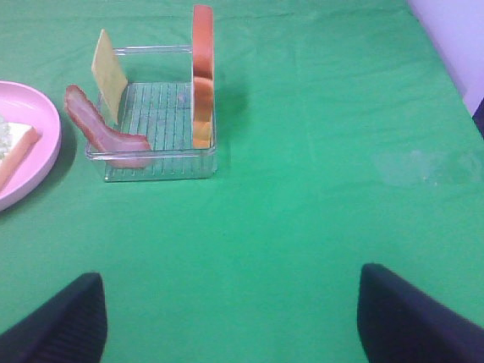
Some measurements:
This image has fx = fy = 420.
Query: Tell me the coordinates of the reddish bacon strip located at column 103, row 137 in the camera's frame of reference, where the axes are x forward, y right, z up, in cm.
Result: (44.4, -12.9, 5.3)
